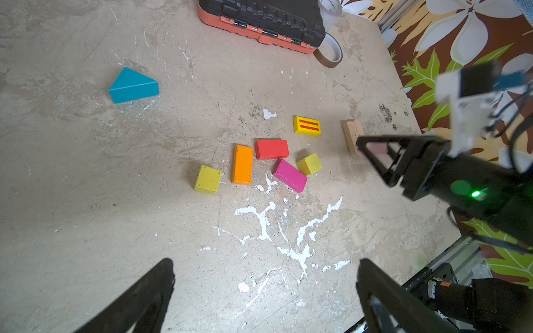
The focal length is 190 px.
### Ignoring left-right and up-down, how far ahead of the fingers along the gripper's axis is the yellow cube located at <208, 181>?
Approximately 158 mm

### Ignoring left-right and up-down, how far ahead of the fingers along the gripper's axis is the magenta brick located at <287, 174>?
Approximately 224 mm

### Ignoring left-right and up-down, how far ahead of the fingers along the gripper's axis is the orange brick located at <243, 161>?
Approximately 209 mm

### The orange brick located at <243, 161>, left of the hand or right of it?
Left

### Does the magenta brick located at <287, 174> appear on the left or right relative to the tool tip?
Right

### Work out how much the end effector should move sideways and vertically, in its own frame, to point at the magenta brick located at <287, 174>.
Right by 42 mm, down by 74 mm

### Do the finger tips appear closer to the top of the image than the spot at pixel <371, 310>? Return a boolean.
True

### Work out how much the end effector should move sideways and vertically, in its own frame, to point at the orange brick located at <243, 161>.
Left by 32 mm, down by 43 mm

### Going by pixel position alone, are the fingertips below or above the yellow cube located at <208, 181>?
Below

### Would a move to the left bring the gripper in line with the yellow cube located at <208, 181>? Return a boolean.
True

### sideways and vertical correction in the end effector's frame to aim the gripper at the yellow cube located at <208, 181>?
Left by 75 mm, down by 45 mm

